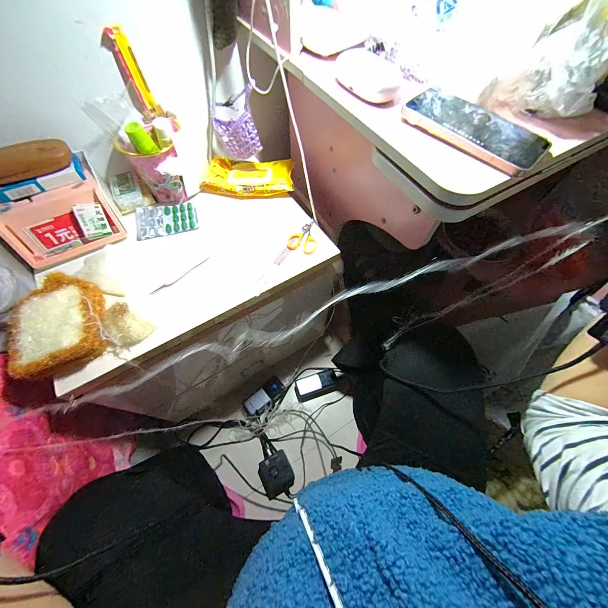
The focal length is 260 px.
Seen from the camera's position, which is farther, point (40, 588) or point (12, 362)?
point (12, 362)

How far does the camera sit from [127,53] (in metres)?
0.43

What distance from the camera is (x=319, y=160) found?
0.55 meters

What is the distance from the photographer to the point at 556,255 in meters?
0.36

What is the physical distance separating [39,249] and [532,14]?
765mm

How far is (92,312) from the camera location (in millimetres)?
399

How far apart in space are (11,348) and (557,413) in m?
0.72

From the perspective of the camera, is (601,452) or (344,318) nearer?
(601,452)

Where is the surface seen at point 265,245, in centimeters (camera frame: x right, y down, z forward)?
(-7.6, -11.5, 52.0)

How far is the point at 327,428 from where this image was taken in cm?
79.5

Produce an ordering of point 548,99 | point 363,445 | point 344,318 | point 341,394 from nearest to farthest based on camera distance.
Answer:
1. point 548,99
2. point 363,445
3. point 341,394
4. point 344,318

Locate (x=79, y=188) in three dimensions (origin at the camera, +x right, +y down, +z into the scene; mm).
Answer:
(-403, -208, 473)

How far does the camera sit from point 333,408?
0.82 meters

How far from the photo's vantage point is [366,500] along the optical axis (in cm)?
24.0

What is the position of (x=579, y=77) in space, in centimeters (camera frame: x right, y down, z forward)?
(29.1, -23.8, 27.7)

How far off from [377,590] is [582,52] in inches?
20.59

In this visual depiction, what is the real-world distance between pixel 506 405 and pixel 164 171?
33.76 inches

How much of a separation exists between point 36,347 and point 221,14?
597 mm

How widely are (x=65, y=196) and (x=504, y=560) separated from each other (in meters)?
0.73

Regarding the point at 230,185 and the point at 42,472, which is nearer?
the point at 42,472

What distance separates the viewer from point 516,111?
33.0cm

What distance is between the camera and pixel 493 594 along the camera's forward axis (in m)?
0.17

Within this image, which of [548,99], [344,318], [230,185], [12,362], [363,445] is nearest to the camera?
[548,99]
